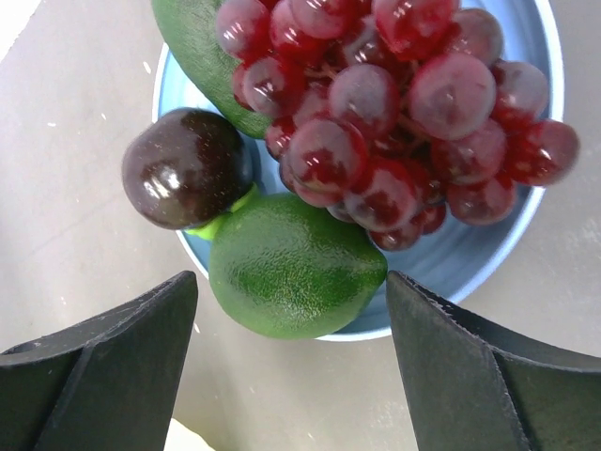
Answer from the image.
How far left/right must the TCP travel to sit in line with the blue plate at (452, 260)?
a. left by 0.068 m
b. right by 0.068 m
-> b. right by 0.068 m
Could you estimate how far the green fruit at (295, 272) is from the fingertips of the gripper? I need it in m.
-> 0.010 m
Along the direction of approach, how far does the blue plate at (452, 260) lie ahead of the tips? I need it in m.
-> 0.009 m
